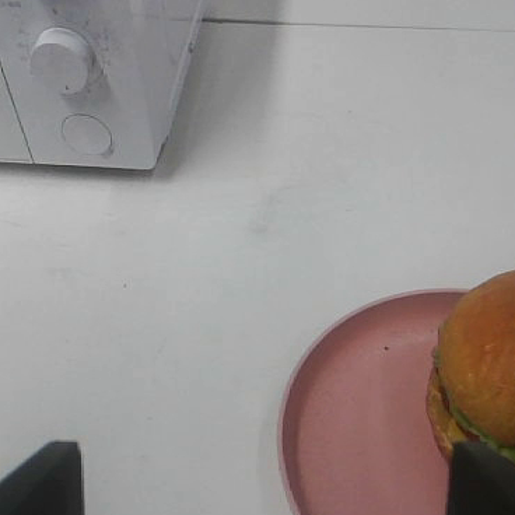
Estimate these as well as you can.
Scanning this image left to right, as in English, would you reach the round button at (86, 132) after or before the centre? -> before
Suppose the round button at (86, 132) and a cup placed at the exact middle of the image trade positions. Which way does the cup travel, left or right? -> left
